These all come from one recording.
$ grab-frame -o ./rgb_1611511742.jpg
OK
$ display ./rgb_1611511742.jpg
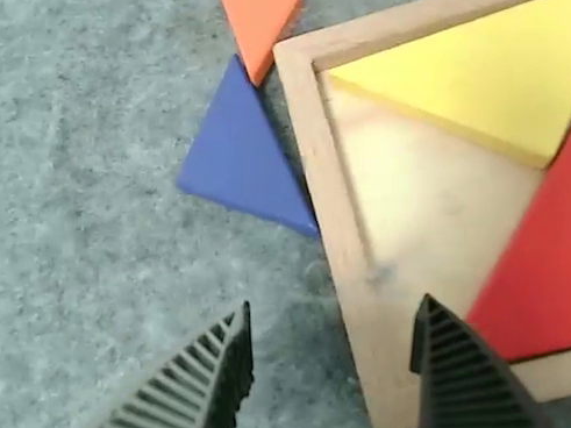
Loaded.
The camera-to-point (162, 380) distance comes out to 96 mm.
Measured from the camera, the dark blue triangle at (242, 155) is 162 mm away.
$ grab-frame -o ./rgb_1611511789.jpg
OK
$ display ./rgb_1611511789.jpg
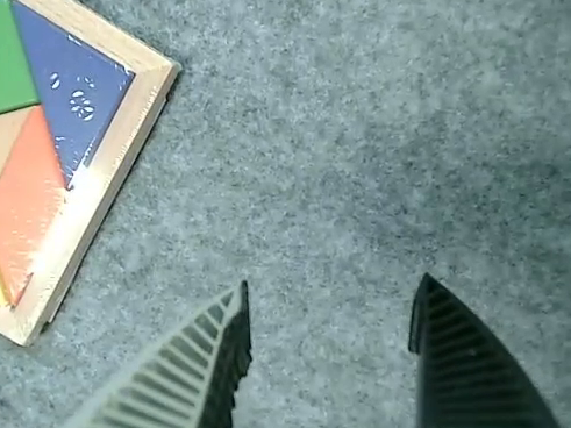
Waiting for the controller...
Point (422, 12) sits 174 mm from the camera.
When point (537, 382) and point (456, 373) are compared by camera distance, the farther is point (537, 382).
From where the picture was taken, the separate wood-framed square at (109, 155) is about 184 mm away.
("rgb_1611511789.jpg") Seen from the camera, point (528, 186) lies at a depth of 178 mm.
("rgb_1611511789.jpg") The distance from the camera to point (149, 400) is 91 mm.
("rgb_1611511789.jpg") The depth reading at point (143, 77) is 179 mm.
